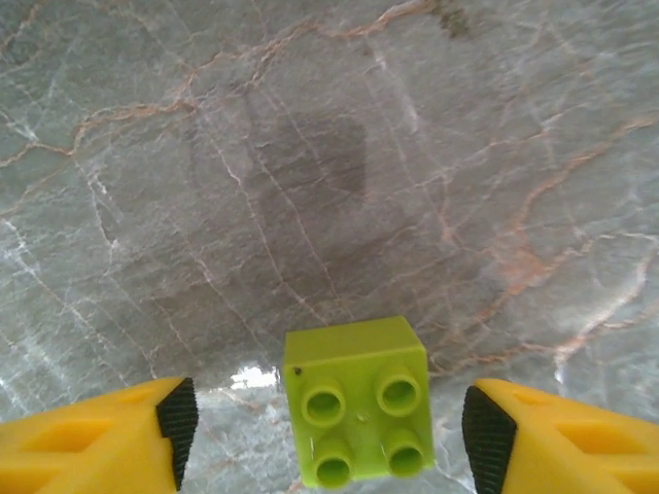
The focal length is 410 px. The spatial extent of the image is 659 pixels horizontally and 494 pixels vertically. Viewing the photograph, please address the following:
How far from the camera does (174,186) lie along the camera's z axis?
9.7cm

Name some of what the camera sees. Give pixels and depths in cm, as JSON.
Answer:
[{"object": "yellow-green brick", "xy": [355, 407], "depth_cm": 9.0}, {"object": "table", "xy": [309, 154], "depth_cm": 9.7}]

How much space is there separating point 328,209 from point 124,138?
5.1 cm

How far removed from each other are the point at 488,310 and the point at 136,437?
87 mm

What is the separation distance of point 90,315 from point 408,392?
80 millimetres

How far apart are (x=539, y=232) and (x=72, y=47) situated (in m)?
0.120

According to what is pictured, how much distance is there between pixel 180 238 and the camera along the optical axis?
0.099 meters

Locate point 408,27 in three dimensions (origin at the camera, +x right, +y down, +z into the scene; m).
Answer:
(0.019, -0.051, 0.092)

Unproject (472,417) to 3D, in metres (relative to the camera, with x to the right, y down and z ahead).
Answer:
(0.033, 0.037, 0.089)

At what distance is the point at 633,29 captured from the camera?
0.095 metres

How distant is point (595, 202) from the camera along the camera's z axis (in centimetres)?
10.3

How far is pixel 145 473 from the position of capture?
0.070 metres

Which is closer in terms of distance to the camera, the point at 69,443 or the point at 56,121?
the point at 69,443

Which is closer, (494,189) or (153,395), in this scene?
(153,395)

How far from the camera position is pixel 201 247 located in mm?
100

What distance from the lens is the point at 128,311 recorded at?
0.102 meters

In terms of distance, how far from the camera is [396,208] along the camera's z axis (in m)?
0.101
